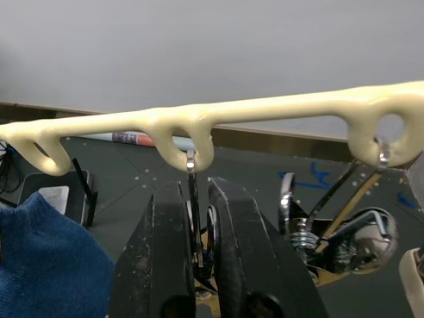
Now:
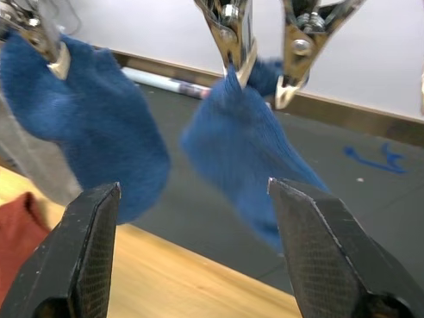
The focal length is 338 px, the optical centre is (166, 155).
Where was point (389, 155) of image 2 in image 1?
[318, 174]
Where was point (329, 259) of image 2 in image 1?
on the gripper
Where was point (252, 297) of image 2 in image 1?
out of view
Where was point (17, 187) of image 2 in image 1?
out of view
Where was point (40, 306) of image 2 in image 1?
on the gripper
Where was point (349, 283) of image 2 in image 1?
on the gripper
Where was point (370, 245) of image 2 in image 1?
on the gripper
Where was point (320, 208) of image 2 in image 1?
on the gripper
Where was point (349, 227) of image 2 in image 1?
on the gripper
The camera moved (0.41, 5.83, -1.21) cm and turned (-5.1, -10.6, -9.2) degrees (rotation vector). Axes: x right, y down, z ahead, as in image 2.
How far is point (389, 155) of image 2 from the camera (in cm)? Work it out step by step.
In image 1: (318, 174)
Lens distortion: small
Without the rotation = (318, 174) rotated by (5.1, 10.6, 9.2) degrees = (397, 176)
Shift in y = 176 − 155 = 21 px
Pixels from centre = 176 − 155 = 21 px
Depth = (focal length × move down − pixels from centre × move ahead) ÷ shift = (338 × 5.83 − 21 × (-1.21)) ÷ 21 = (1970.54 − (-25.41)) ÷ 21 = 1995.95 ÷ 21 = 95.0 cm
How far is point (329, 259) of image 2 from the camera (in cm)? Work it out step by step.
In image 1: it moves with the camera, so can't triangulate
Estimated depth ≈ 6.8 cm
